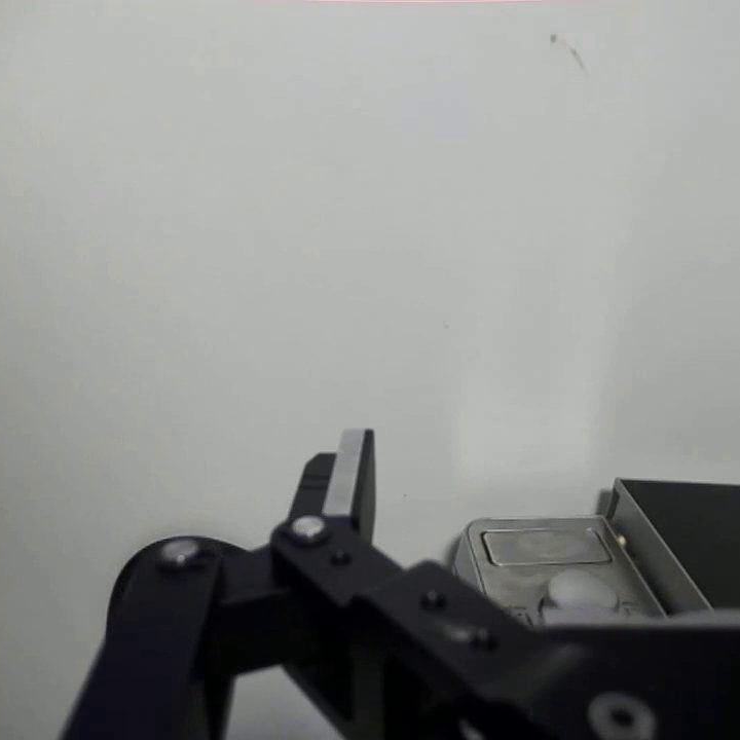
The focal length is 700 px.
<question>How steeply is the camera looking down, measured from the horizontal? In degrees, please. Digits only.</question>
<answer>68</answer>
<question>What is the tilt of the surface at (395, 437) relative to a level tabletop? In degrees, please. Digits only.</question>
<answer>0</answer>
